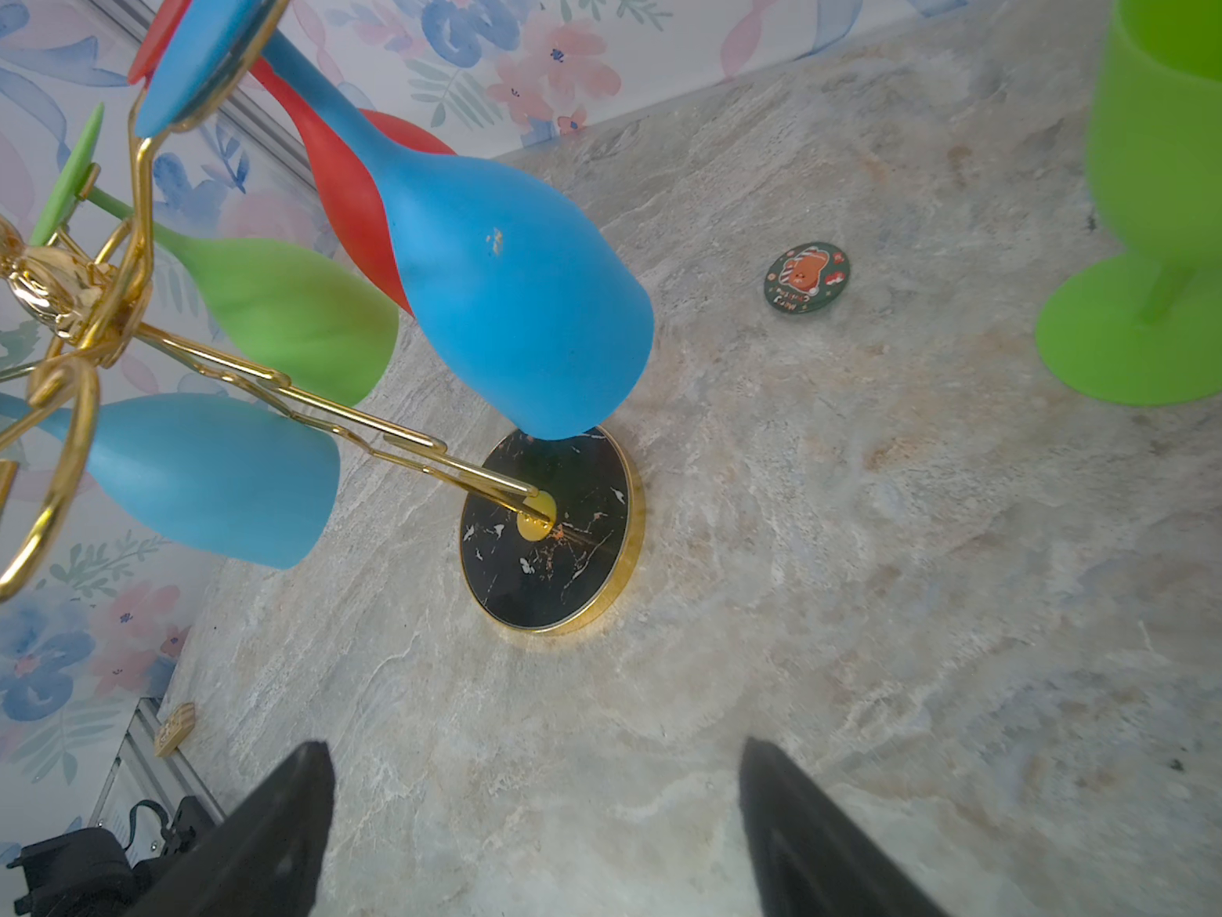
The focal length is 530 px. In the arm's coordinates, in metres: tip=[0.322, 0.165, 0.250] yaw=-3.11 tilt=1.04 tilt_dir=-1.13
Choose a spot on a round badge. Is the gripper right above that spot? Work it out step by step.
Round badge: at (812, 269)
Going straight down, the gripper lands at: (786, 749)
Offset right in the picture ≈ 0.071 m
Offset up in the picture ≈ 0.260 m
Picture right, in the arm's axes = (cos(yaw), sin(yaw)) = (cos(-3.11), sin(-3.11)) = (-1.000, -0.032)
Picture up, in the arm's axes = (-sin(yaw), cos(yaw)) = (0.032, -1.000)
Move = offset right × picture right + offset up × picture up = 0.071 × (-1.000, -0.032) + 0.260 × (0.032, -1.000) = (-0.063, -0.262) m
Goal = tip + move = (0.322, 0.165) + (-0.063, -0.262) = (0.259, -0.097) m
Distance to move = √((-0.063)² + (-0.262)²) = 0.269 m
Lined up (within 0.02 m)? 0.269 ≥ 0.02, so no
